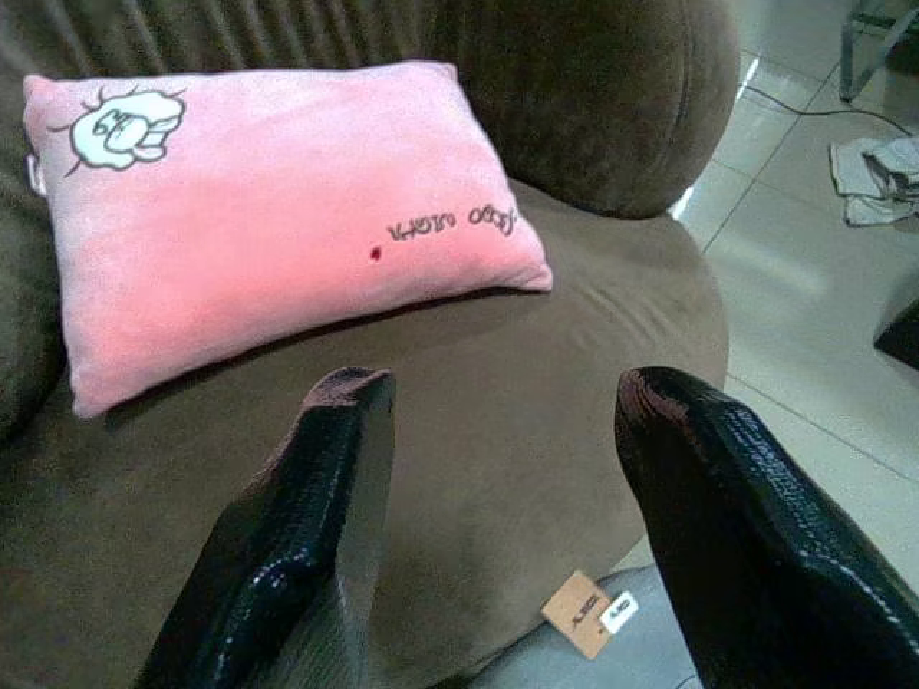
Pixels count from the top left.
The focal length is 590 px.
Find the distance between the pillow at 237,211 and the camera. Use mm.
436 mm

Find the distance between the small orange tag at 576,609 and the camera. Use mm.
435 mm

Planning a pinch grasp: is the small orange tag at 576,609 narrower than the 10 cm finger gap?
yes

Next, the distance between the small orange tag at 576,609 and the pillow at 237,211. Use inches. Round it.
15 in

